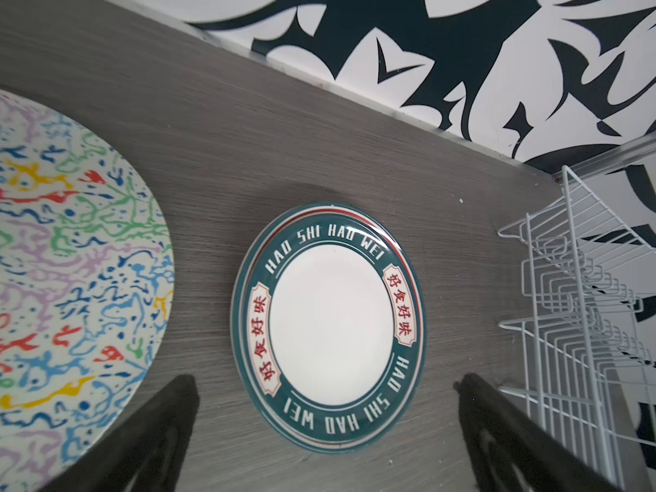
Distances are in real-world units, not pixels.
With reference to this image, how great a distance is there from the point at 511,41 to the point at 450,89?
8.8 cm

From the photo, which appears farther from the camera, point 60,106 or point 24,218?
point 60,106

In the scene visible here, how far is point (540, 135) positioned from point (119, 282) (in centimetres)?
71.4

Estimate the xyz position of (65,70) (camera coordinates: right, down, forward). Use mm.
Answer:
(-215, -134, 217)

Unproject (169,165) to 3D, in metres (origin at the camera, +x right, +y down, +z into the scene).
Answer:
(-0.140, -0.067, 0.240)

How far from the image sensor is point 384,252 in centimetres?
29.8

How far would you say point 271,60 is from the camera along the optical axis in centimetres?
34.6

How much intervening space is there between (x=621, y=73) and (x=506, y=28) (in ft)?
0.790

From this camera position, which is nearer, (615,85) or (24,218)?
(24,218)

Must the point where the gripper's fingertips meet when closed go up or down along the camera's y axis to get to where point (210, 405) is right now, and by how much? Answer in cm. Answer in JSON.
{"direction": "down", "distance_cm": 6.7}

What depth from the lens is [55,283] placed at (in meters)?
0.182

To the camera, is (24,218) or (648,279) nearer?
(24,218)

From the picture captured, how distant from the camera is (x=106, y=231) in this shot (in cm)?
20.2

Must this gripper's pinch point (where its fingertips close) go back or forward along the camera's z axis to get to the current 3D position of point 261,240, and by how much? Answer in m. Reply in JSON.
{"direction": "forward", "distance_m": 0.132}

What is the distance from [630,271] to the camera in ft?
1.960

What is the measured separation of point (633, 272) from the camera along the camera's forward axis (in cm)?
59.3

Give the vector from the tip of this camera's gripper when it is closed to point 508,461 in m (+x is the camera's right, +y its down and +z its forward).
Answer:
(0.050, 0.007, -0.020)

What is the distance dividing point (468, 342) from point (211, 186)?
14.22 inches

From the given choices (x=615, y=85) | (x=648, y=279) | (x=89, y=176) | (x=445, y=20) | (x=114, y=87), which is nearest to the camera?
(x=89, y=176)

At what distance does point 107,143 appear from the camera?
8.17 inches

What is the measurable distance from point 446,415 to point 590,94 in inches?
21.01

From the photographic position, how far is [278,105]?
1.027 feet

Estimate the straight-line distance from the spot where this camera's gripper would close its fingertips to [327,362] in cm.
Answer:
16.4

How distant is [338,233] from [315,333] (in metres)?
0.092

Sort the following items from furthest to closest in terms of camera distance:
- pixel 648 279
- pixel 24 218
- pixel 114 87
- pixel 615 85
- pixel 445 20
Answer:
pixel 648 279 > pixel 615 85 > pixel 445 20 > pixel 114 87 > pixel 24 218

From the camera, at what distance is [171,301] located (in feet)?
0.713

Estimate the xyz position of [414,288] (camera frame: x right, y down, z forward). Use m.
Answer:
(0.094, 0.043, 0.303)
